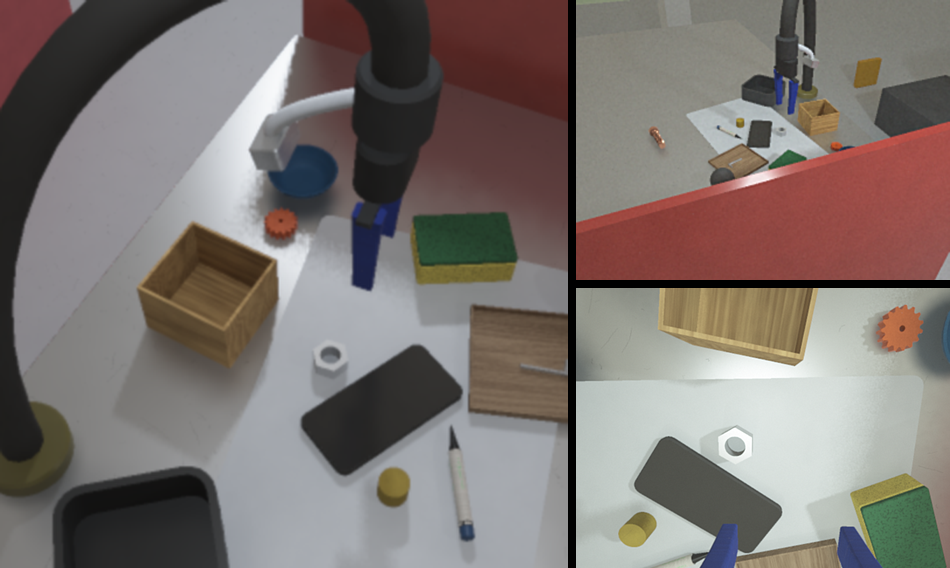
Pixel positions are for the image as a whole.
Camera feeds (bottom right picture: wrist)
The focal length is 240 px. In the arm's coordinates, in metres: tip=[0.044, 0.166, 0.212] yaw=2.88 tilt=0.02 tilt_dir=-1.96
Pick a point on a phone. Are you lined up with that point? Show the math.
Phone: pixel (706, 493)
Spot straight below the gripper: (781, 463)
Offset right in the picture ≈ -0.080 m
Offset up in the picture ≈ -0.034 m
Picture right, in the arm's axes = (cos(yaw), sin(yaw)) = (cos(2.88), sin(2.88)) = (-0.966, 0.259)
Picture up, in the arm's axes = (-sin(yaw), cos(yaw)) = (-0.259, -0.966)
Move = offset right * picture right + offset up * picture up = -0.080 * (-0.966, 0.259) + (-0.034) * (-0.259, -0.966) = (0.086, 0.012) m
New position = tip + move = (0.044, 0.166) + (0.086, 0.012) = (0.130, 0.178) m
Distance to move = sqrt(0.086^2 + 0.012^2) = 0.087 m
Lined up (within 0.02 m)? 0.087 >= 0.02, so no
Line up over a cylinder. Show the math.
Cylinder: pixel (638, 529)
Spot straight below the gripper: (781, 463)
Offset right in the picture ≈ -0.149 m
Offset up in the picture ≈ -0.069 m
Picture right, in the arm's axes = (cos(yaw), sin(yaw)) = (cos(2.88), sin(2.88)) = (-0.966, 0.259)
Picture up, in the arm's axes = (-sin(yaw), cos(yaw)) = (-0.259, -0.966)
Move = offset right * picture right + offset up * picture up = -0.149 * (-0.966, 0.259) + (-0.069) * (-0.259, -0.966) = (0.162, 0.028) m
New position = tip + move = (0.044, 0.166) + (0.162, 0.028) = (0.206, 0.194) m
Distance to move = sqrt(0.162^2 + 0.028^2) = 0.164 m
Lined up before moving (within 0.02 m)? 0.164 >= 0.02, so no
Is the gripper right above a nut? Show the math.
Nut: pixel (732, 453)
Spot straight below the gripper: (781, 463)
Offset right in the picture ≈ -0.051 m
Offset up in the picture ≈ 0.013 m
Picture right, in the arm's axes = (cos(yaw), sin(yaw)) = (cos(2.88), sin(2.88)) = (-0.966, 0.259)
Picture up, in the arm's axes = (-sin(yaw), cos(yaw)) = (-0.259, -0.966)
Move = offset right * picture right + offset up * picture up = -0.051 * (-0.966, 0.259) + 0.013 * (-0.259, -0.966) = (0.046, -0.026) m
New position = tip + move = (0.044, 0.166) + (0.046, -0.026) = (0.090, 0.140) m
Distance to move = sqrt(0.046^2 + (-0.026)^2) = 0.053 m
Lined up (within 0.02 m)? 0.053 >= 0.02, so no
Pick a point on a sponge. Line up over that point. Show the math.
Sponge: pixel (900, 527)
Spot straight below the gripper: (781, 463)
Offset right in the picture ≈ 0.119 m
Offset up in the picture ≈ -0.050 m
Picture right, in the arm's axes = (cos(yaw), sin(yaw)) = (cos(2.88), sin(2.88)) = (-0.966, 0.259)
Picture up, in the arm's axes = (-sin(yaw), cos(yaw)) = (-0.259, -0.966)
Move = offset right * picture right + offset up * picture up = 0.119 * (-0.966, 0.259) + (-0.050) * (-0.259, -0.966) = (-0.102, 0.079) m
New position = tip + move = (0.044, 0.166) + (-0.102, 0.079) = (-0.058, 0.245) m
Distance to move = sqrt((-0.102)^2 + 0.079^2) = 0.129 m
Lined up before moving (within 0.02 m)? 0.129 >= 0.02, so no
